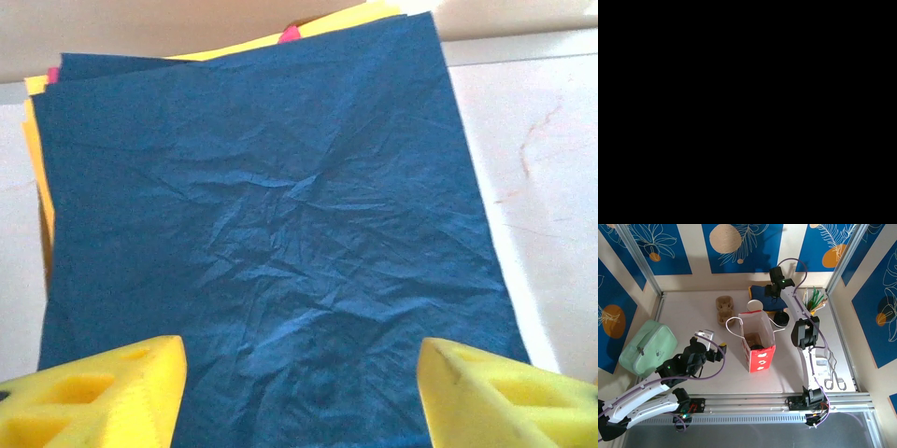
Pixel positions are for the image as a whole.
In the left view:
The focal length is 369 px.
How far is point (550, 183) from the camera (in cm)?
23.7
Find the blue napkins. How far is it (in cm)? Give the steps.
Location: (272, 234)
Opposite edges: (52, 273), (488, 223)
Apparent size = √((488 − 52)² + (273 − 223)²) = 439 px
Physical size ≈ 21.2 cm
Distance = focal length × physical size ÷ apparent size = 369 × 21.2 ÷ 439 = 17.8 cm
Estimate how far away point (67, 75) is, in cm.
18.7
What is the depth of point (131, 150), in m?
0.180
